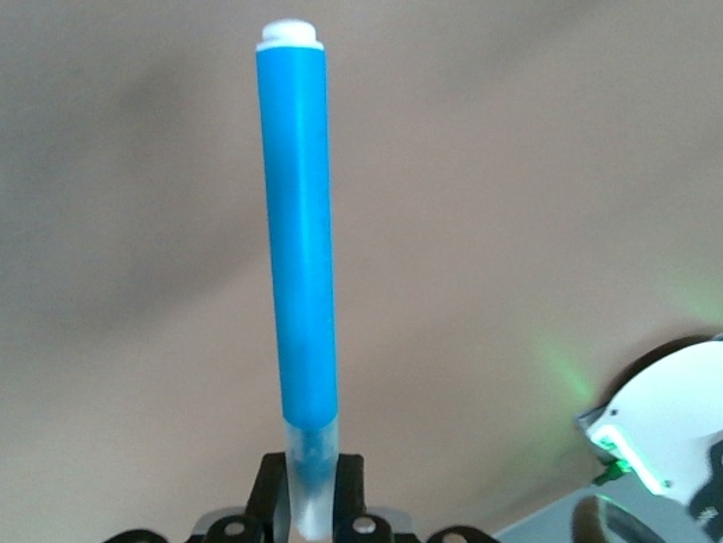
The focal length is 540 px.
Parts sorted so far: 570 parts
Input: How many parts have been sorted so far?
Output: So far, 570 parts have been sorted.
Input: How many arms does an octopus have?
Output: An octopus has eight arms.
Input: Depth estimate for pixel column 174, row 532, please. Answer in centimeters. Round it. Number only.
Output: 48
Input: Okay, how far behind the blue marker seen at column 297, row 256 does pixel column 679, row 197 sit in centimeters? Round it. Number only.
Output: 27
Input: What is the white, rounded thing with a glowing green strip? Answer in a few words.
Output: Part of a robot or machine
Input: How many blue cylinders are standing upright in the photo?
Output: There is one blue cylinder standing upright.
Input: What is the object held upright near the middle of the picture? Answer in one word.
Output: Marker
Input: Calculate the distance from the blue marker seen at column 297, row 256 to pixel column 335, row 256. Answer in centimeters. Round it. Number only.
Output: 21
